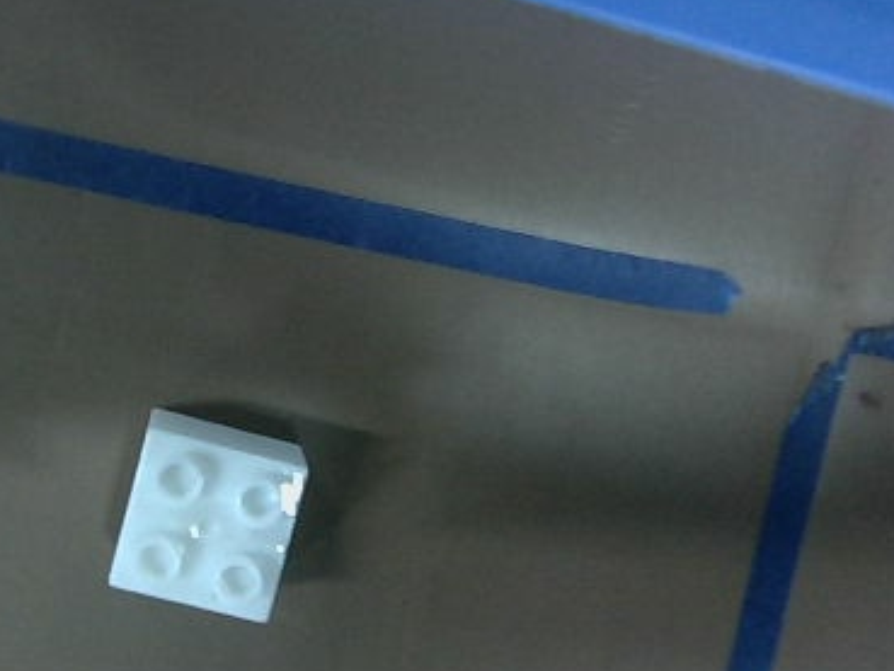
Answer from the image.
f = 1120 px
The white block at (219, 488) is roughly 3.1 centimeters across.
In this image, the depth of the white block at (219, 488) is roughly 21.6 centimeters.
